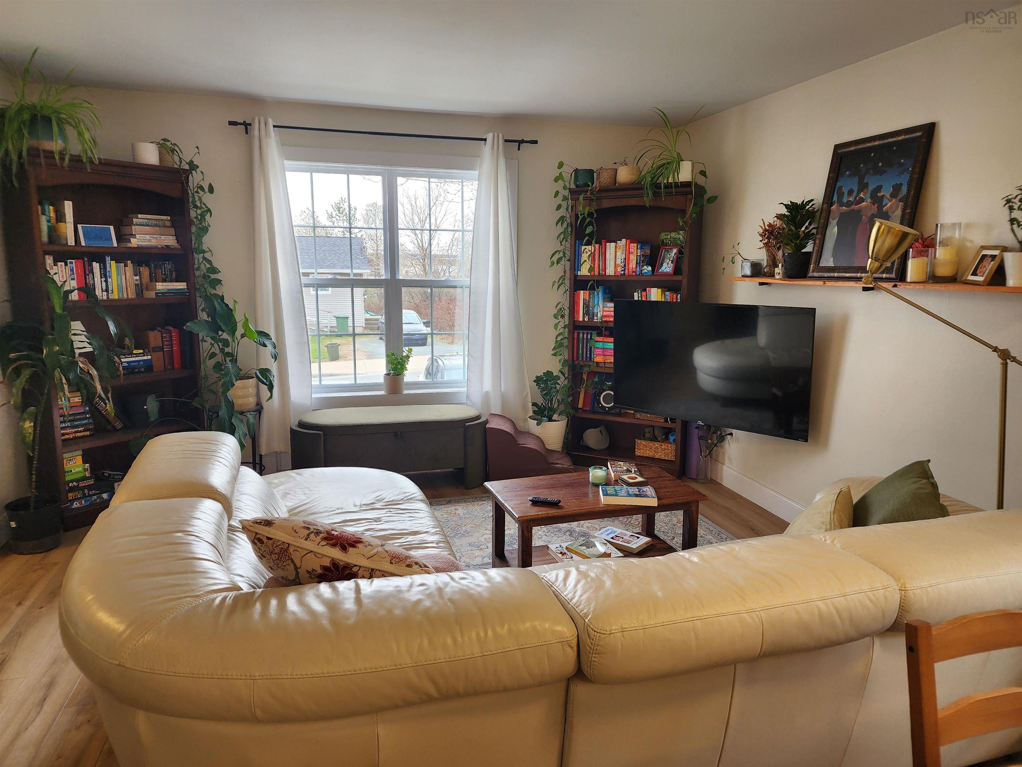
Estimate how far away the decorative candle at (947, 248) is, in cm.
274.7
